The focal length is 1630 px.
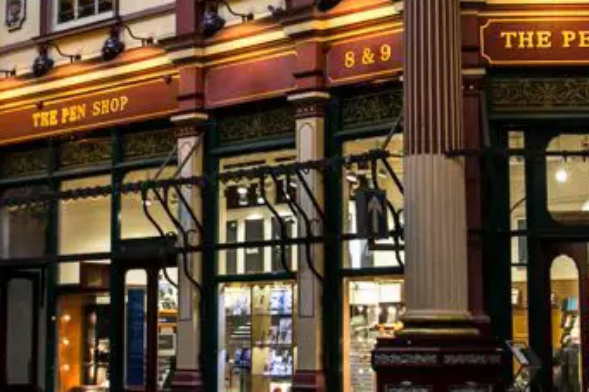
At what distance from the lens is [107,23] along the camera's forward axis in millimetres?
21253

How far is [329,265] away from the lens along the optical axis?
59.7 ft

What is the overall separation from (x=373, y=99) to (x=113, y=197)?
4.90 metres

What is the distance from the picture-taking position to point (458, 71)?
53.7 ft

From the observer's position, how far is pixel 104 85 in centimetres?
2129

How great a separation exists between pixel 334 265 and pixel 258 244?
1.05 m

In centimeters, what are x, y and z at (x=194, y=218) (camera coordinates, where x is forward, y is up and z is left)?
(1977, -27, 121)

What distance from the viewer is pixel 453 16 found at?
53.5ft

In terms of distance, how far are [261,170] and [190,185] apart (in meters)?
1.64

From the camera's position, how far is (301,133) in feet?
60.3

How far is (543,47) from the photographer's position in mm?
16606

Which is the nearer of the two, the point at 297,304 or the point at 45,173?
the point at 297,304

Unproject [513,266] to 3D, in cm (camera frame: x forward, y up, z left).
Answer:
(1684, -72, -224)

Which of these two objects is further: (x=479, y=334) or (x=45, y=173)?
(x=45, y=173)

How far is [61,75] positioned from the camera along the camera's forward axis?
861 inches

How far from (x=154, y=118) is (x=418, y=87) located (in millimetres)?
5297

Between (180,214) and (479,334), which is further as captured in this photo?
(180,214)

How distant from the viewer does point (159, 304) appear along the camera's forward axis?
2070 centimetres

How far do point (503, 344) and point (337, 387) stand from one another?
7.67 ft

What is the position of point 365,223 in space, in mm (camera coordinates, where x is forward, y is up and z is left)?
(16941, -283, -730)

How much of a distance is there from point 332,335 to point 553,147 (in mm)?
3231
